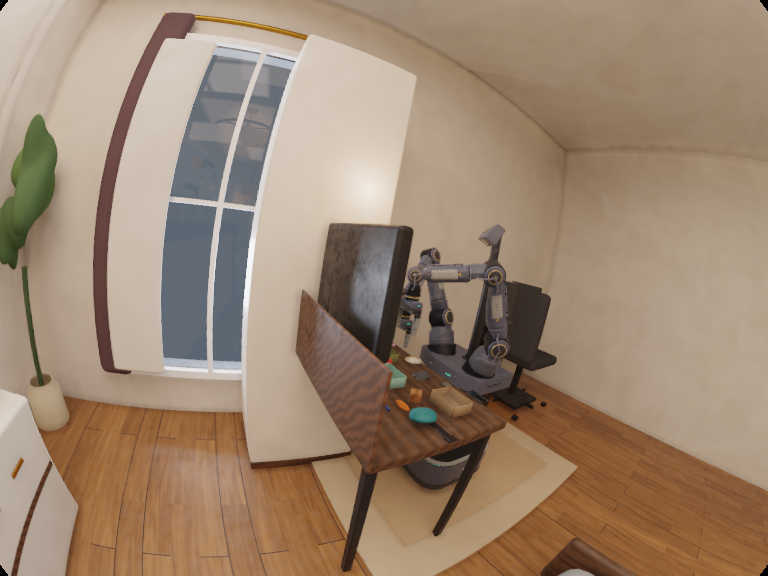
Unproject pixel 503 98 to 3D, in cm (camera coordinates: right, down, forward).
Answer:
(118.6, -188.1, 222.4)

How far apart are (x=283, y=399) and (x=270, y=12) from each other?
93.44 inches

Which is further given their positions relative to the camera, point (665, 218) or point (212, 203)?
point (665, 218)

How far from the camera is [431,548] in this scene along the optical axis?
2.944ft

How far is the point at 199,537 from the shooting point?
2.248ft

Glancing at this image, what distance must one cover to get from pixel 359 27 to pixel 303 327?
2079 mm

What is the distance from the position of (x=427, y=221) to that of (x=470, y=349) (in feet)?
3.497

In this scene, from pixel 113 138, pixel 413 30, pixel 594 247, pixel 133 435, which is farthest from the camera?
pixel 594 247

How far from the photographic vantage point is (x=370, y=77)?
109.3cm

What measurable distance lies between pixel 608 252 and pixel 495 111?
1.950 metres

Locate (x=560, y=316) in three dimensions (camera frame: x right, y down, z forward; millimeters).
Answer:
(2136, 345, 2989)

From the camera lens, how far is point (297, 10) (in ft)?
3.997

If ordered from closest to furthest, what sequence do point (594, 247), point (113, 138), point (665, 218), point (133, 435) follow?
point (113, 138) → point (133, 435) → point (665, 218) → point (594, 247)

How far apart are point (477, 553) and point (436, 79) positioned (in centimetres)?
307.7

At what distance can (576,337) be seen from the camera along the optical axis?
2.769 meters

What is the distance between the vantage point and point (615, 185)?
92.85 inches

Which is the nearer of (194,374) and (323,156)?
(323,156)

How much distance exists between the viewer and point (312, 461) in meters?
1.386

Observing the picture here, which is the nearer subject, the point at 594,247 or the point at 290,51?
the point at 290,51

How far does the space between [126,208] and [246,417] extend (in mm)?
1252

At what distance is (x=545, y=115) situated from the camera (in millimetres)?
2291

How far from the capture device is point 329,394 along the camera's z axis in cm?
82.5

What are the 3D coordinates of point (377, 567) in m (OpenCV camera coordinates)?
(-0.027, 1.154, 0.774)
